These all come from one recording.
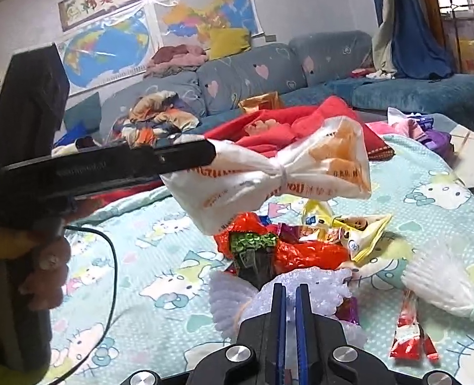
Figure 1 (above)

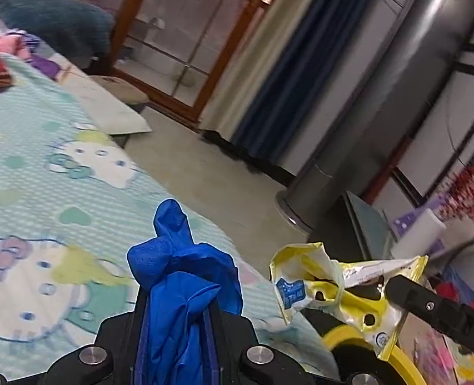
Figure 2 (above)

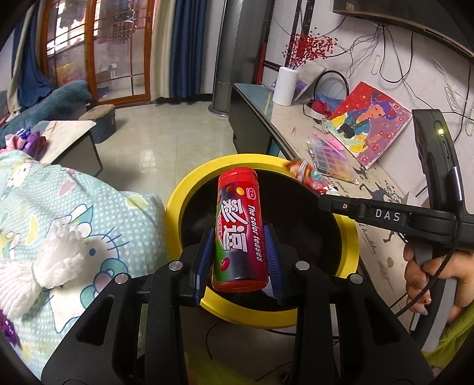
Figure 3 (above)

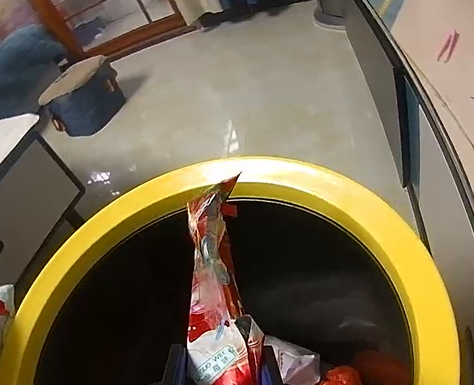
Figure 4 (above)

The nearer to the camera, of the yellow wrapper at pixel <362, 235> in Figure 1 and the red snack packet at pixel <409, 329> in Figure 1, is the red snack packet.
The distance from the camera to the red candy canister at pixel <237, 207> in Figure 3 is 11.6 centimetres.
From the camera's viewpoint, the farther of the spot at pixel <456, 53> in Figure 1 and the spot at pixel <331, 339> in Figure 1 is the spot at pixel <456, 53> in Figure 1.
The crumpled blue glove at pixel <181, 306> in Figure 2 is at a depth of 9.5 centimetres.
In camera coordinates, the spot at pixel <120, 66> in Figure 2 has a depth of 227.9 centimetres.
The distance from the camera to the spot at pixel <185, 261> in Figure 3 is 8.2 centimetres.
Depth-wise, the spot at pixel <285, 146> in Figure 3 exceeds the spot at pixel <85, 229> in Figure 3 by 42.6 centimetres.
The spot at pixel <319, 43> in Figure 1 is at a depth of 265.1 centimetres.
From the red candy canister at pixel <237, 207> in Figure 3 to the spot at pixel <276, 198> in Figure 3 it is 24.2 centimetres.
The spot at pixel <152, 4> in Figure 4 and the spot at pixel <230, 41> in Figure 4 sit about 72.0 centimetres from each other.
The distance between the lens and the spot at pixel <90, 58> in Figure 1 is 255.0 centimetres.
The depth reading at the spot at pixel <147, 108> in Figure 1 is 219.5 centimetres.
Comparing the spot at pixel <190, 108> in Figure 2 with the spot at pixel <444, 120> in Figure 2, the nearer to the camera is the spot at pixel <444, 120> in Figure 2.
